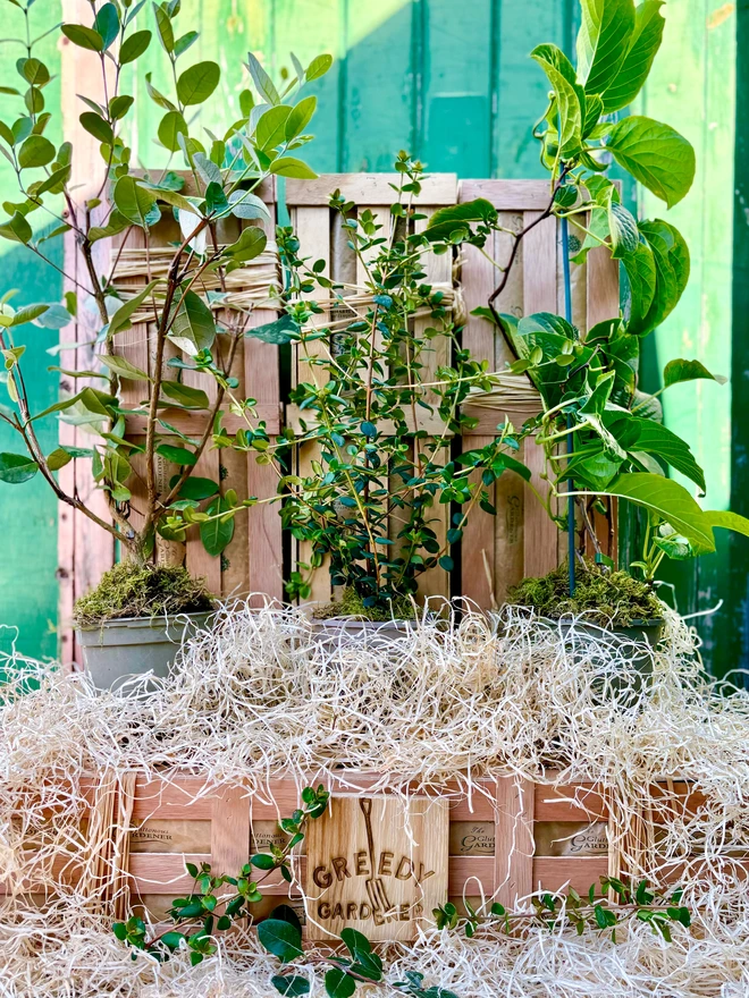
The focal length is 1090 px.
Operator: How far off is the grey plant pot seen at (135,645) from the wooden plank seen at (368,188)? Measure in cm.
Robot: It comes to 47 centimeters.
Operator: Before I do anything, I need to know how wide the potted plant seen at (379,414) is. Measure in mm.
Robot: Around 238 millimeters across.
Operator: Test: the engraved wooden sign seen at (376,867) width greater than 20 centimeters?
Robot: No
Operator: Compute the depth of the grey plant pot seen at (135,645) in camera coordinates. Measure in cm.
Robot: I'd say 88 centimeters.
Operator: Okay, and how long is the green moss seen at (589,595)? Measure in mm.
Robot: Around 125 millimeters long.
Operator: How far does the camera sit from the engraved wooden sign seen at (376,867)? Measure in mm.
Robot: The engraved wooden sign seen at (376,867) sits about 791 millimeters away.
